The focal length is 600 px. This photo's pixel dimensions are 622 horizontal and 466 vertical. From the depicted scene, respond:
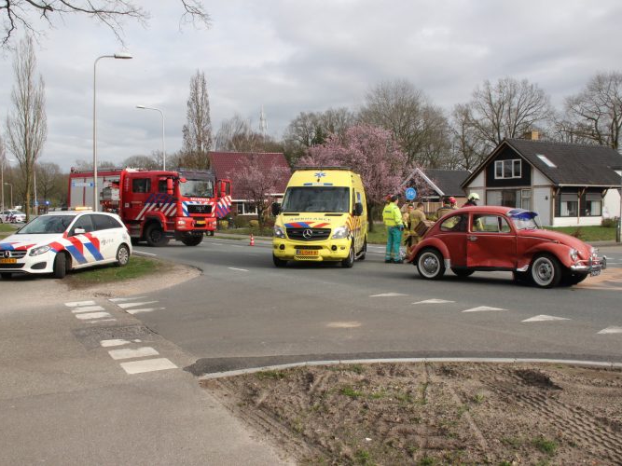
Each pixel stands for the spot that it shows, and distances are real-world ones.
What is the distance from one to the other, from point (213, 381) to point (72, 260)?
10299 millimetres

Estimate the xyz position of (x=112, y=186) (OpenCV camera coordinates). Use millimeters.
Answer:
(-8140, -1892, 24373)

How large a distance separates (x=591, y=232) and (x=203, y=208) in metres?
27.0

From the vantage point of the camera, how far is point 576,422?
4.36 meters

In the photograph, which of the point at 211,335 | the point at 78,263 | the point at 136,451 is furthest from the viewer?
the point at 78,263

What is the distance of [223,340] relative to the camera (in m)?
7.36

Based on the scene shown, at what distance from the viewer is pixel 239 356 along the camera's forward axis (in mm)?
6557

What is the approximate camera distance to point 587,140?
208 ft

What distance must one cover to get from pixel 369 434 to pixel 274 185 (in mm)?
45752

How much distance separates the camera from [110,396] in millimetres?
5184

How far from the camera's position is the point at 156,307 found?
10095 mm

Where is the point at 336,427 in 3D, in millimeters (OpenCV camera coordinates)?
(183, 1414, 4356)

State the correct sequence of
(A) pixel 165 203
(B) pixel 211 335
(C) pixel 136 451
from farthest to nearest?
(A) pixel 165 203
(B) pixel 211 335
(C) pixel 136 451

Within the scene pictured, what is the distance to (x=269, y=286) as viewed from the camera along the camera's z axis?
12.4 m

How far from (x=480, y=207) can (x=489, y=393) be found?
28.0ft

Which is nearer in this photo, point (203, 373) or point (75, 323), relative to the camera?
point (203, 373)

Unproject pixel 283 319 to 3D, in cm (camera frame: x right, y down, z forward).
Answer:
(-40, 126, 873)

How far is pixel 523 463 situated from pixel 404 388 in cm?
165

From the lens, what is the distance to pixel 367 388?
5256 mm

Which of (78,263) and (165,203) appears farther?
(165,203)

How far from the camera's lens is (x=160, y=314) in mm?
9350

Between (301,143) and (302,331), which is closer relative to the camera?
(302,331)

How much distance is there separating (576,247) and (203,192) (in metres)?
16.1
